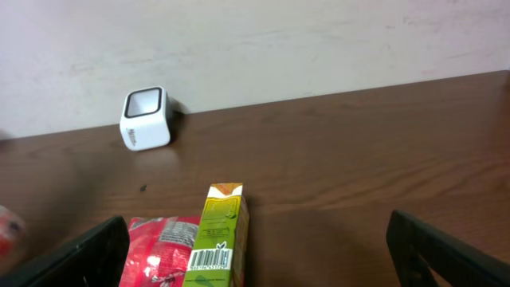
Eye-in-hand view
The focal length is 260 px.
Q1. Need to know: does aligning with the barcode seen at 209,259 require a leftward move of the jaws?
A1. Yes

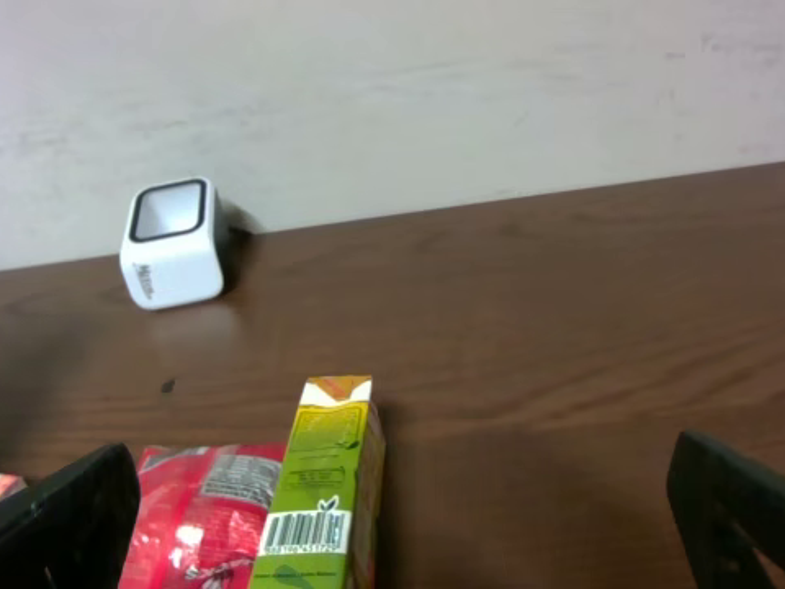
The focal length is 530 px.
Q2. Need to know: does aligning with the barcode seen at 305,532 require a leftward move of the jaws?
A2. Yes

